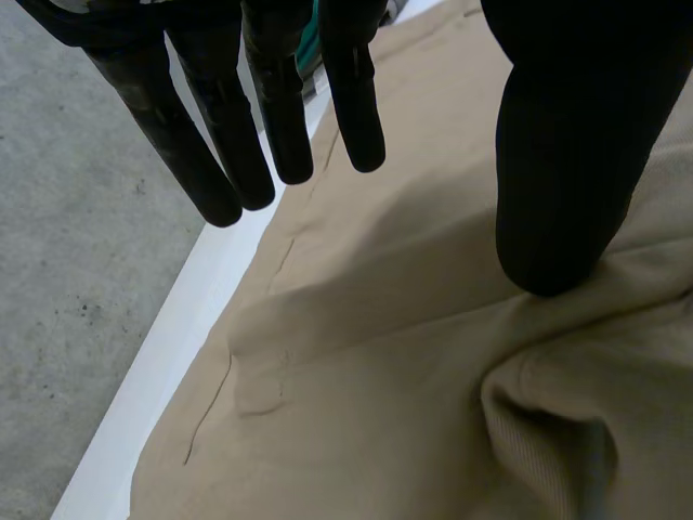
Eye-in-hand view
Under 100 cm from the camera, the surface at <13, 158>?
(1) Yes
(2) No
Answer: (1) Yes
how far between the surface at <5, 229> and the surface at <12, 235>
Answer: 0.9 cm
Need depth of the surface at <54, 103> from the camera.
(1) 40.0 cm
(2) 58.2 cm
Answer: (2) 58.2 cm
Where along the depth axis is the surface at <5, 229>, counting from the camera?
(1) 16.7 cm
(2) 23.6 cm
(3) 47.6 cm
(4) 33.5 cm
Answer: (3) 47.6 cm
Compute the depth of the surface at <8, 366> in camera coordinates.
(1) 59.5 cm
(2) 30.4 cm
(3) 42.5 cm
(4) 21.7 cm
Answer: (3) 42.5 cm
Tell me how far into the scene the surface at <12, 235> sits, measured from the camera.
(1) 47.7 cm
(2) 94.5 cm
(3) 187.1 cm
Answer: (1) 47.7 cm
What is the depth value of the surface at <26, 386>?
(1) 63.4 cm
(2) 19.5 cm
(3) 28.9 cm
(4) 42.8 cm
Answer: (4) 42.8 cm
